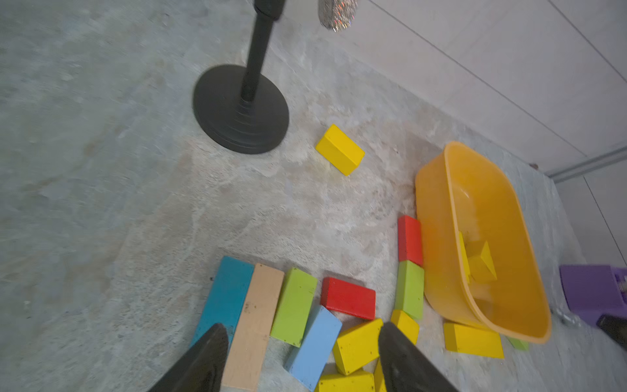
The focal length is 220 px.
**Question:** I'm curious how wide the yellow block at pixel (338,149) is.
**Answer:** 3.6 cm

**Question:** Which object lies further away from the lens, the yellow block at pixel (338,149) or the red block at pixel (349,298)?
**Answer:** the yellow block

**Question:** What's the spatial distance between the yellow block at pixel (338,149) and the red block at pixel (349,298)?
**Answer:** 16.0 cm

